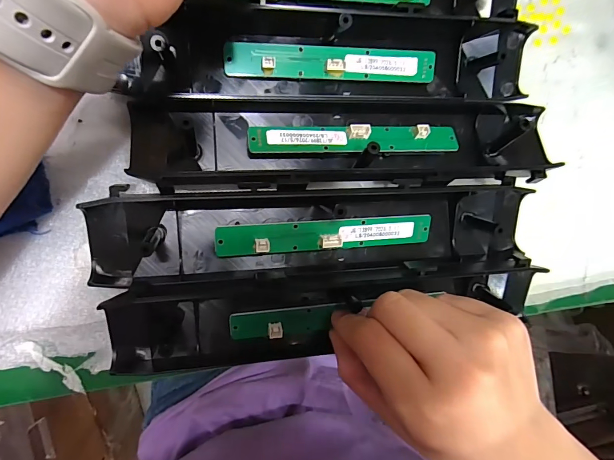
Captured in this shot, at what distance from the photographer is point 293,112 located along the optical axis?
234mm

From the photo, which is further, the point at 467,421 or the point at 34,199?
the point at 34,199

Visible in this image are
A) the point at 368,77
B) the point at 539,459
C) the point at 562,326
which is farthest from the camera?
the point at 562,326

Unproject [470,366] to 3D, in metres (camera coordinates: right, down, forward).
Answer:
(0.067, 0.057, 0.151)

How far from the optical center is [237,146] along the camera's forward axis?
222 millimetres

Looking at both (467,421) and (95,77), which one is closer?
(95,77)

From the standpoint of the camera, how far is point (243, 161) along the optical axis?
8.78 inches

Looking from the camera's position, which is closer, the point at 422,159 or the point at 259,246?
the point at 259,246

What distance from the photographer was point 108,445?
0.660m

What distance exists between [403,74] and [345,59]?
4.2 cm

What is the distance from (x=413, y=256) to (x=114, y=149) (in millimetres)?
203

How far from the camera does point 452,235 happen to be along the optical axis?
24.9cm

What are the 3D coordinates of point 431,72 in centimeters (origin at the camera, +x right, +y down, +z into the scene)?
(8.2, -10.6, 24.4)

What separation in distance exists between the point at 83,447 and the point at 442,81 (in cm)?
76.0

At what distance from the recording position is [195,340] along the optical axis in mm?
210

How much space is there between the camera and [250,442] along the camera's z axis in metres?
0.250

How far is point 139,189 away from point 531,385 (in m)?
0.228

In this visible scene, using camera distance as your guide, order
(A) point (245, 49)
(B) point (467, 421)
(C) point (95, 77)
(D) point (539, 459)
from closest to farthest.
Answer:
1. (C) point (95, 77)
2. (B) point (467, 421)
3. (D) point (539, 459)
4. (A) point (245, 49)

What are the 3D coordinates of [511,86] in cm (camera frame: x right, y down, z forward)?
(14.5, -10.3, 26.4)

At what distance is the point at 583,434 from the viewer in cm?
117.9

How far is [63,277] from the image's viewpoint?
0.640 ft

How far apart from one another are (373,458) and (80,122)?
28.2 centimetres

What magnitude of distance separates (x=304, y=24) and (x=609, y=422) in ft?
4.836
